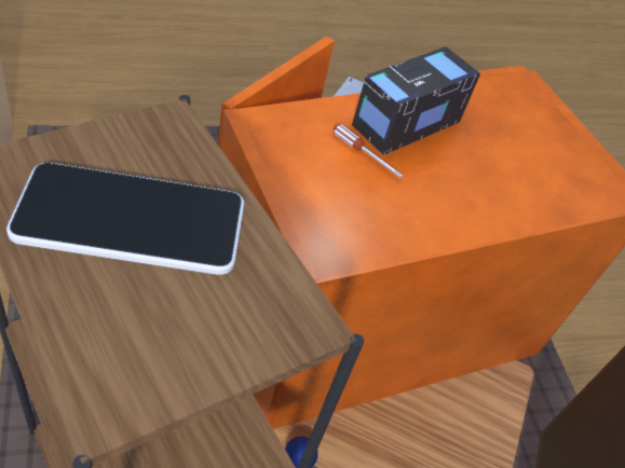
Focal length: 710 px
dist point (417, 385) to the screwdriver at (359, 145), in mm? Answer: 378
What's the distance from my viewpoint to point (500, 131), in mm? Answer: 895
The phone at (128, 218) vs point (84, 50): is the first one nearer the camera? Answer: Yes
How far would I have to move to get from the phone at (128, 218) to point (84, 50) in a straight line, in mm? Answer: 2188
